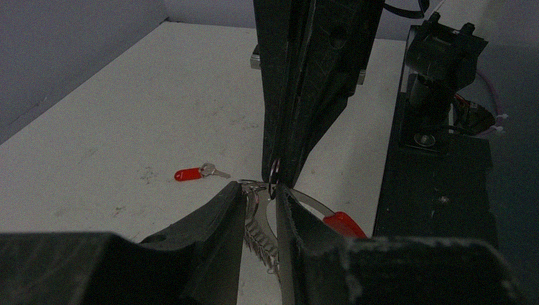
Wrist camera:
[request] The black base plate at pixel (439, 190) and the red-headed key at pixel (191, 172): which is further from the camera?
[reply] It's the red-headed key.
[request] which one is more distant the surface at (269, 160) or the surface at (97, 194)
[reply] The surface at (97, 194) is further.
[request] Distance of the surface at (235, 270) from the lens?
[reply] About 120 millimetres from the camera.
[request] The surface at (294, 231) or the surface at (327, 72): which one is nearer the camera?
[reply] Should be the surface at (294, 231).
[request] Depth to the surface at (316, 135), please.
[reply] The surface at (316, 135) sits about 163 millimetres away.
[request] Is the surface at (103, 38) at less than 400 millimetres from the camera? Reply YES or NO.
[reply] NO
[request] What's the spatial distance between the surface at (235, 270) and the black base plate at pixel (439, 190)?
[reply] Looks like 355 millimetres.
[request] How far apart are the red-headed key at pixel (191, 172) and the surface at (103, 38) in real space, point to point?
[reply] Approximately 549 millimetres.
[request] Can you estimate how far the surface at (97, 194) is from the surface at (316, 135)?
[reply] The distance is about 410 millimetres.
